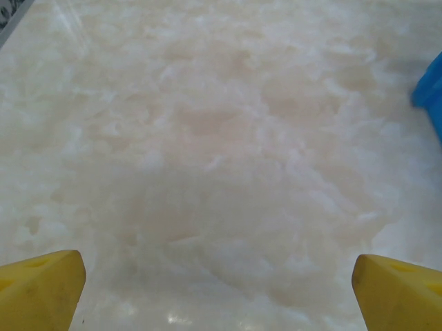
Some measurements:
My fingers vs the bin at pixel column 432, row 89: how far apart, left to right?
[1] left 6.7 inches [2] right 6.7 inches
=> 2
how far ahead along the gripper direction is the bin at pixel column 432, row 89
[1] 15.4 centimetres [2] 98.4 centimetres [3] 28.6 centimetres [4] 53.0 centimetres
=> 1
